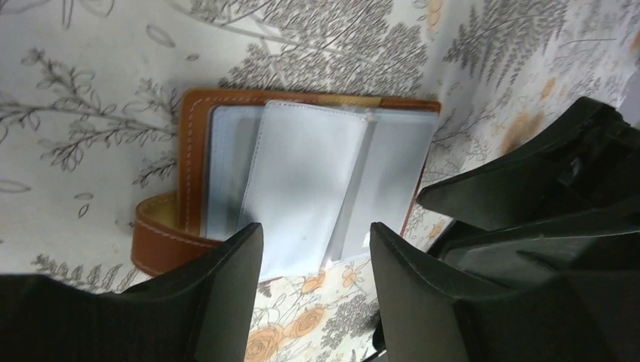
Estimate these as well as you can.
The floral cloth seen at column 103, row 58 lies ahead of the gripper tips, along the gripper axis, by 0.007 meters.
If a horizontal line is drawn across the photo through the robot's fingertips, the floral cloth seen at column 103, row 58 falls above it.
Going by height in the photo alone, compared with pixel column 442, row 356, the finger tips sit higher.
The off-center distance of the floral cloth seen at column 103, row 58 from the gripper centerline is 0.062 meters to the left.
